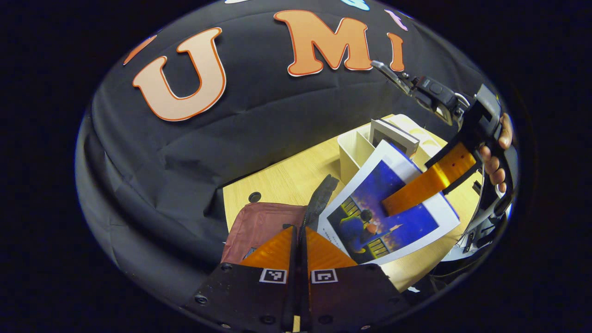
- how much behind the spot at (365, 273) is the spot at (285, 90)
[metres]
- roughly 0.343 m
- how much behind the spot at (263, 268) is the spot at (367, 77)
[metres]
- roughly 0.385 m
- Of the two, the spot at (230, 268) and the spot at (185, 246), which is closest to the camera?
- the spot at (230, 268)
